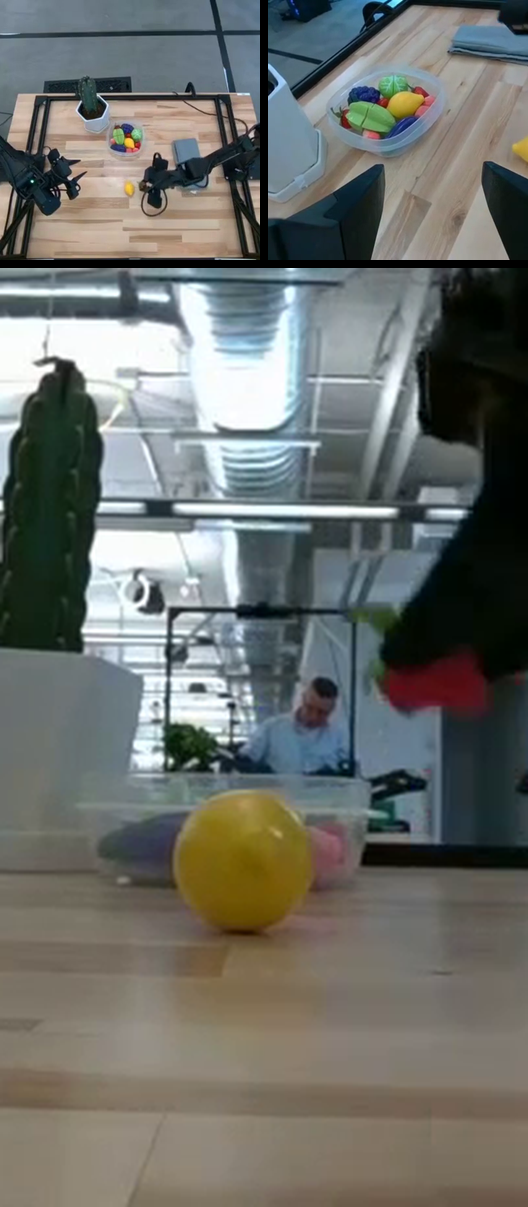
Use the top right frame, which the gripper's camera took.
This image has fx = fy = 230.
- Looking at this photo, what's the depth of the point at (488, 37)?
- Approx. 49.5 centimeters.
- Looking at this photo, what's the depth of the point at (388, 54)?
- Approx. 55.6 centimeters.
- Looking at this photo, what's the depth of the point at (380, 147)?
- Approx. 31.3 centimeters.
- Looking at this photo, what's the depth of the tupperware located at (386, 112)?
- Approx. 36.0 centimeters.
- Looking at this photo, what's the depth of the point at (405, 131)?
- Approx. 31.4 centimeters.
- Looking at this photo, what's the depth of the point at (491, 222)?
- Approx. 26.0 centimeters.
